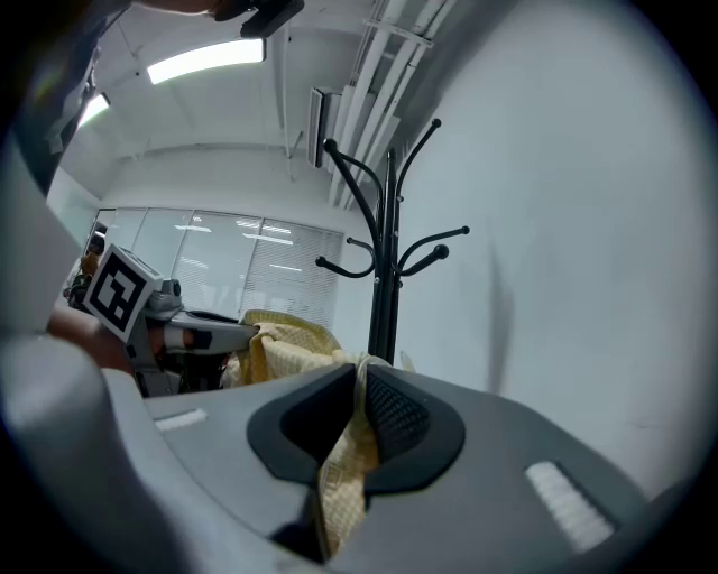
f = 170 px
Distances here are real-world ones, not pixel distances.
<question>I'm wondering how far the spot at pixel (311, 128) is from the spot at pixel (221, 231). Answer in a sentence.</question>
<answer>It's about 5.4ft.</answer>
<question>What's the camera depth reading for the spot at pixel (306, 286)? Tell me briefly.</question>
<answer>Roughly 6.4ft.</answer>
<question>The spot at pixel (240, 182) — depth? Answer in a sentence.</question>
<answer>The spot at pixel (240, 182) sits about 6.2ft away.</answer>
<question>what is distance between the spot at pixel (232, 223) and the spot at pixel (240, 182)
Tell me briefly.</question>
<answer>Straight line: 2.2ft.</answer>
